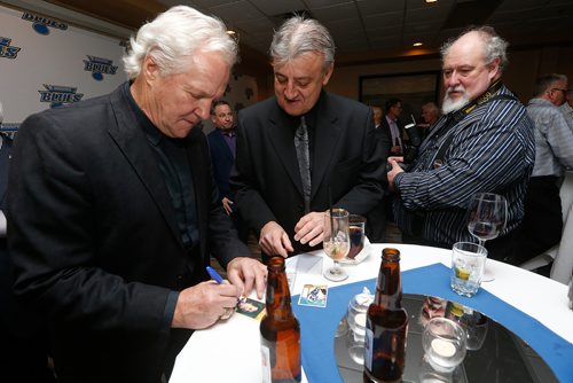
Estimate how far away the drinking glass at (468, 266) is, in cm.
106.2
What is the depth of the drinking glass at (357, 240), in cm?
120.6
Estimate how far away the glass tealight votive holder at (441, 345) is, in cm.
78.2
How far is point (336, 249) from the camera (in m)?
1.099
